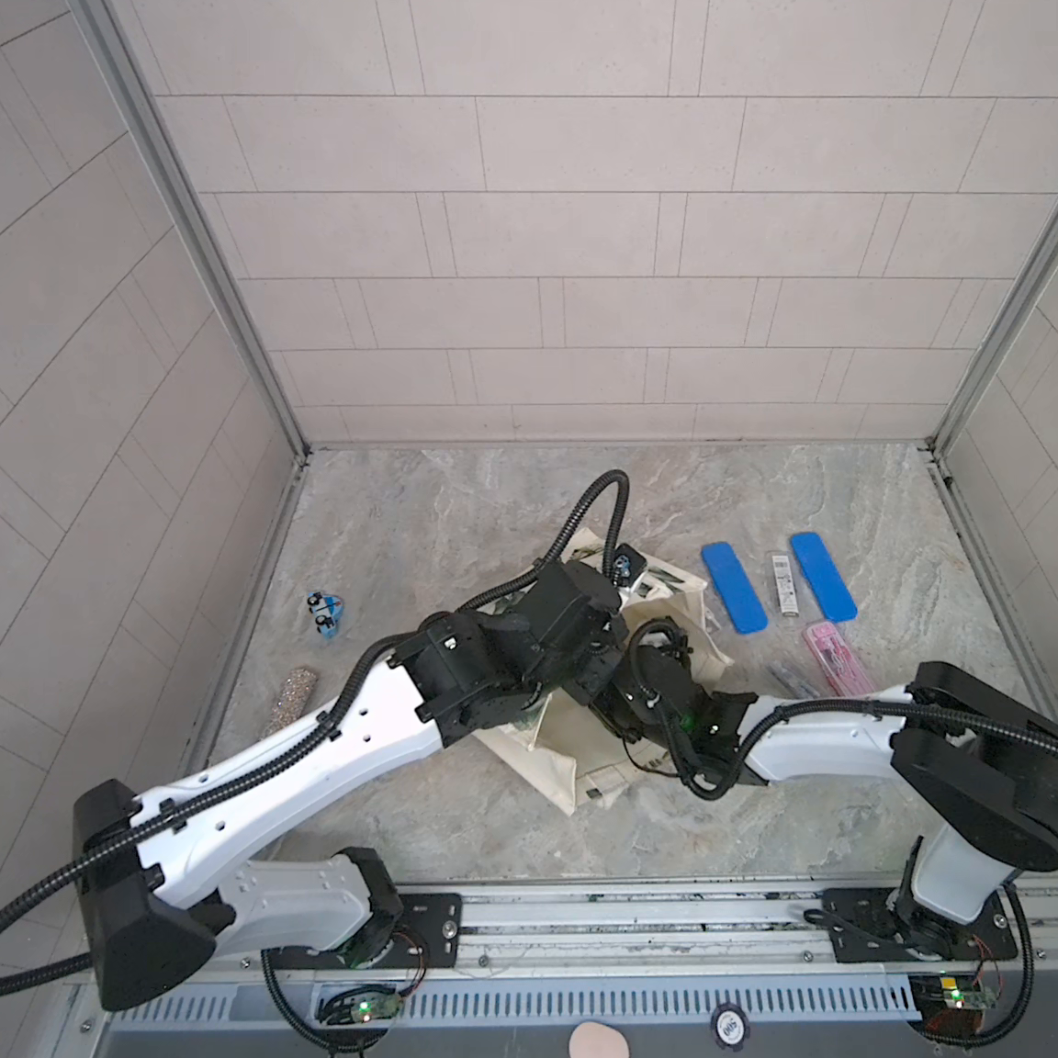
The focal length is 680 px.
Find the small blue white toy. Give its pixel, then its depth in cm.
(329, 611), 97.0 cm
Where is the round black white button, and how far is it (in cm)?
(728, 1016), 68.5 cm
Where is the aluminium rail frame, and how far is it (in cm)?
(461, 981), 70.4 cm
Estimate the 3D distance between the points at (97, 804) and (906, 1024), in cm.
75.8
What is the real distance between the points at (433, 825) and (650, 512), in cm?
55.6
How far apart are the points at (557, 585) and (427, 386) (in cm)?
73.6
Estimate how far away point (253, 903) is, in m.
0.496
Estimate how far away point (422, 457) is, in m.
1.193
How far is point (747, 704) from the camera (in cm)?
64.3
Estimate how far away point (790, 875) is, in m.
0.788
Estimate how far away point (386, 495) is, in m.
1.130
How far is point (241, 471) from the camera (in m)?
1.082
